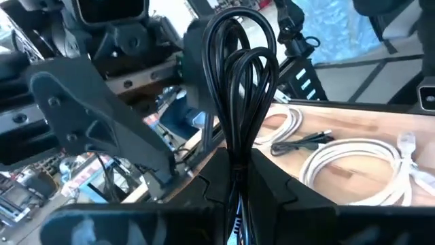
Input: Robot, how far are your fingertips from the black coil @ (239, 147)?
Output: 15 mm
